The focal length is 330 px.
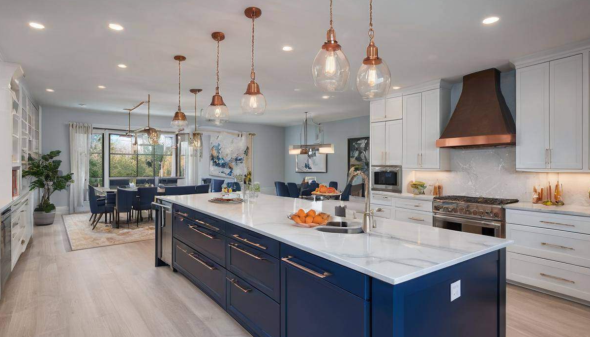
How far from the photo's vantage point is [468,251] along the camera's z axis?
1764mm

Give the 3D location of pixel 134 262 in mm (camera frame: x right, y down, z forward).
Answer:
(-2085, 1228, 4161)

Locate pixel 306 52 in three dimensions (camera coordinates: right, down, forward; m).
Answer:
(0.13, -1.31, 3.72)

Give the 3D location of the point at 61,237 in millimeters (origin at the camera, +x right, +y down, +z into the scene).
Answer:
(-4008, 1179, 5427)

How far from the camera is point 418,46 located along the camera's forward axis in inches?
139

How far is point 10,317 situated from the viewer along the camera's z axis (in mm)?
2670

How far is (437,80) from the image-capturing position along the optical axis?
474 cm

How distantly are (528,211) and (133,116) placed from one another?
337 inches

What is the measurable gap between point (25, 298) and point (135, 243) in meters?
2.07

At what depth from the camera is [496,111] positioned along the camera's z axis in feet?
13.5

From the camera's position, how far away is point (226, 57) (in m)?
3.88

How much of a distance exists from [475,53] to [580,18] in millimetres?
943

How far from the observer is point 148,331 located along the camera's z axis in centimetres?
251

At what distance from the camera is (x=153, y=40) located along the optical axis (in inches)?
131

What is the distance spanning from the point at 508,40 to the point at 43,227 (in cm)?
804

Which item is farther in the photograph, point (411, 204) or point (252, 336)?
point (411, 204)

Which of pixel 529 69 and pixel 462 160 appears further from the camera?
pixel 462 160

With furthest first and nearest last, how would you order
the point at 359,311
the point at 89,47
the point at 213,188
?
the point at 213,188 → the point at 89,47 → the point at 359,311

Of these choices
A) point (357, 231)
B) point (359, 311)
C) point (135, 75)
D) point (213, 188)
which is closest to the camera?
point (359, 311)

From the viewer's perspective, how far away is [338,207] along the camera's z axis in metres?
2.63

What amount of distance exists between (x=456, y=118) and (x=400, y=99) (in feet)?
3.37

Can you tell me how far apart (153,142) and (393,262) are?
5.34m

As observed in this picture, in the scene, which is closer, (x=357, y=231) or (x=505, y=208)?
(x=357, y=231)
